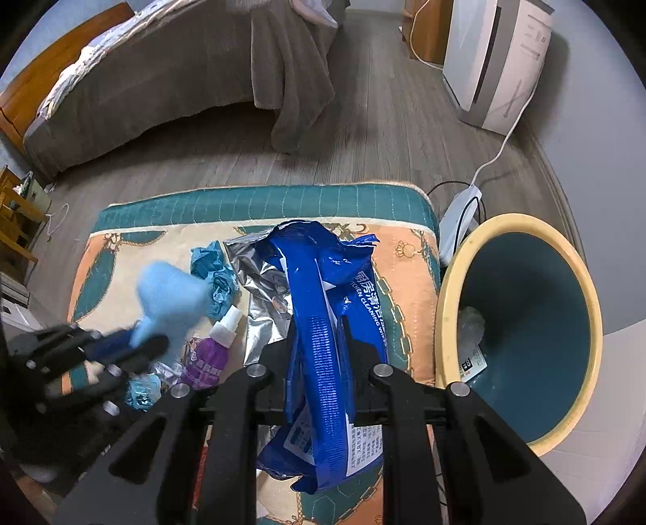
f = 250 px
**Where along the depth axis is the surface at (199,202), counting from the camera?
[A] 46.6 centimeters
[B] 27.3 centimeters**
[B]

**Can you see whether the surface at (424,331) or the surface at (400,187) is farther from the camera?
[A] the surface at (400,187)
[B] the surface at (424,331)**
[A]

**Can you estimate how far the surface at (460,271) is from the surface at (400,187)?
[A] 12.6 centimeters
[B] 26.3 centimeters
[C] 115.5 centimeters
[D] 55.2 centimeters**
[A]

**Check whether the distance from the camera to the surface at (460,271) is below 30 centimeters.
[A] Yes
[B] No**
[A]

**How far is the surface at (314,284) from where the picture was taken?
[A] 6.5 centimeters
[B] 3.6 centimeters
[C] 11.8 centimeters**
[C]

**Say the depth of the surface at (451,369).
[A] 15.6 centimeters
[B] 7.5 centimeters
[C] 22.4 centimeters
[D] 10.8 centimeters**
[A]

